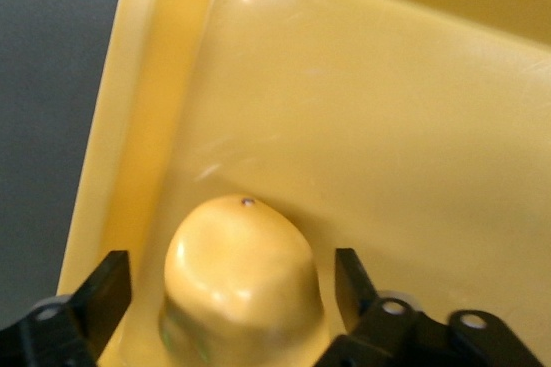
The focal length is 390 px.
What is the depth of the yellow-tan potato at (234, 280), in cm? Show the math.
True span ≈ 5.7 cm
Opposite edges: (164, 280), (318, 280)
Span in pixels = 318 − 164 = 154 px
Distance from the camera = focal length × true span / span in pixels = 390 × 5.7 / 154 = 14.4 cm
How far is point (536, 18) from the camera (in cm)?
13.9
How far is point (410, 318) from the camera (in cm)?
10.3
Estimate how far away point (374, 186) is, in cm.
16.5
